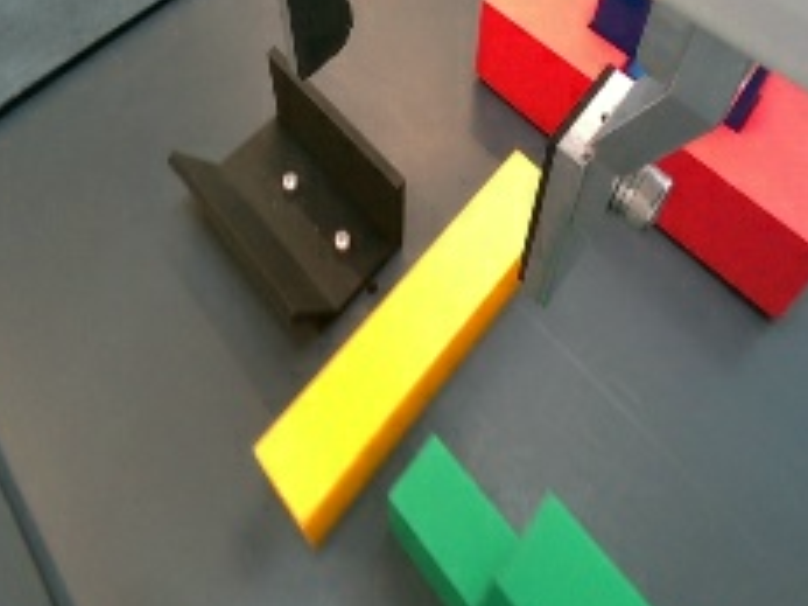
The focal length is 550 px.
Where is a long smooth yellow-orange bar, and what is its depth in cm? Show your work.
Location: (337, 432)
Opposite edges: (376, 313), (446, 375)
Size in pixels = sqrt((446 - 376)^2 + (375 - 313)^2) = 94 px
True size ≈ 4.7 cm
Distance from the camera = focal length * true size / size in pixels = 550 * 4.7 / 94 = 27.5 cm
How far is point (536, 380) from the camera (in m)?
0.310
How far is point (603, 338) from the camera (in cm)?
32.0
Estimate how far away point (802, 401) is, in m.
0.303
